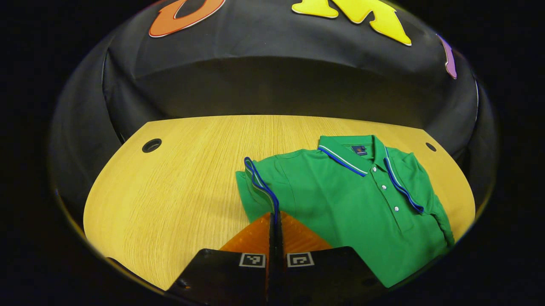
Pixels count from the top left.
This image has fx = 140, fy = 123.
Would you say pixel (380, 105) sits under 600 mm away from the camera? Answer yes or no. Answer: yes
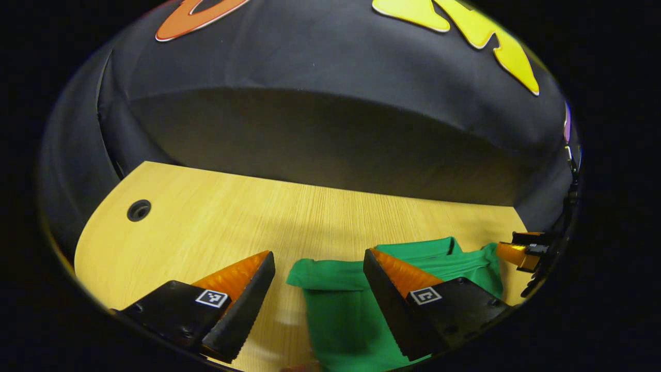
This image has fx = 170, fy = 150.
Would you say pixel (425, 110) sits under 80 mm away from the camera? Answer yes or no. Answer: no
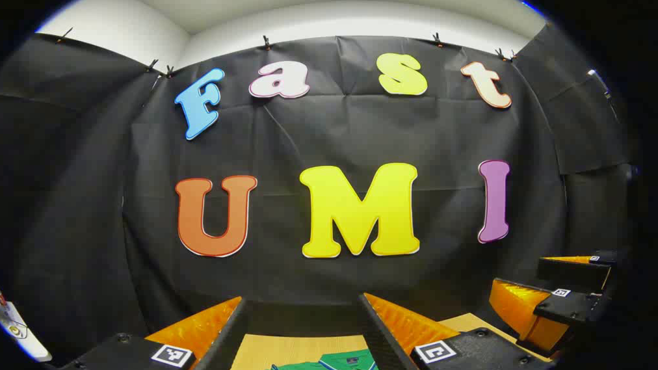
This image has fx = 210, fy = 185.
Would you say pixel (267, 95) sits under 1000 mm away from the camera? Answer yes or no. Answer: yes
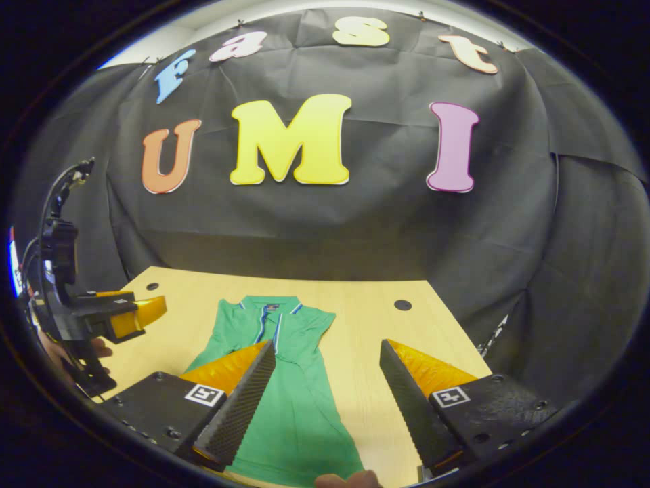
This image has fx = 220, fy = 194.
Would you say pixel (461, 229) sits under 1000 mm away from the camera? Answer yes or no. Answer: yes
